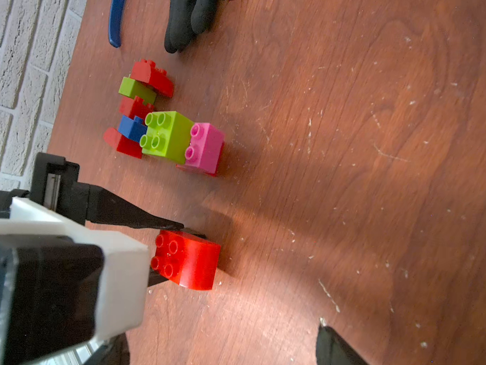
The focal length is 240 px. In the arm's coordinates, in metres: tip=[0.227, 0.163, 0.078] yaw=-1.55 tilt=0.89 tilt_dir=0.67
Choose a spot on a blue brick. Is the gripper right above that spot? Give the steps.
Blue brick: at (131, 129)
Where the gripper would land: (293, 311)
Offset right in the picture ≈ -0.164 m
Offset up in the picture ≈ 0.159 m
Picture right, in the arm's axes = (cos(yaw), sin(yaw)) = (cos(-1.55), sin(-1.55)) = (0.021, -1.000)
Picture up, in the arm's axes = (-sin(yaw), cos(yaw)) = (1.000, 0.021)
Move = offset right · picture right + offset up · picture up = -0.164 · (0.021, -1.000) + 0.159 · (1.000, 0.021) = (0.156, 0.167) m
Target = tip + move = (0.227, 0.163) + (0.156, 0.167) = (0.383, 0.330) m
Distance to move = √(0.156² + 0.167²) = 0.229 m
Lined up (within 0.02 m)? 0.229 ≥ 0.02, so no
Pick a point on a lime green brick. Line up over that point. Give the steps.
Lime green brick: at (169, 140)
Where the gripper would land: (293, 311)
Offset right in the picture ≈ -0.065 m
Offset up in the picture ≈ 0.107 m
Picture right, in the arm's axes = (cos(yaw), sin(yaw)) = (cos(-1.55), sin(-1.55)) = (0.021, -1.000)
Picture up, in the arm's axes = (-sin(yaw), cos(yaw)) = (1.000, 0.021)
Move = offset right · picture right + offset up · picture up = -0.065 · (0.021, -1.000) + 0.107 · (1.000, 0.021) = (0.106, 0.067) m
Target = tip + move = (0.227, 0.163) + (0.106, 0.067) = (0.333, 0.230) m
Distance to move = √(0.106² + 0.067²) = 0.125 m
Lined up before the move (within 0.02 m)? 0.125 ≥ 0.02, so no
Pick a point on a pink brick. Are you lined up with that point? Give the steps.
Pink brick: at (207, 146)
Where the gripper would land: (293, 311)
Offset right in the picture ≈ -0.048 m
Offset up in the picture ≈ 0.106 m
Picture right, in the arm's axes = (cos(yaw), sin(yaw)) = (cos(-1.55), sin(-1.55)) = (0.021, -1.000)
Picture up, in the arm's axes = (-sin(yaw), cos(yaw)) = (1.000, 0.021)
Move = offset right · picture right + offset up · picture up = -0.048 · (0.021, -1.000) + 0.106 · (1.000, 0.021) = (0.105, 0.050) m
Target = tip + move = (0.227, 0.163) + (0.105, 0.050) = (0.332, 0.213) m
Distance to move = √(0.105² + 0.050²) = 0.116 m
Lined up (within 0.02 m)? 0.116 ≥ 0.02, so no
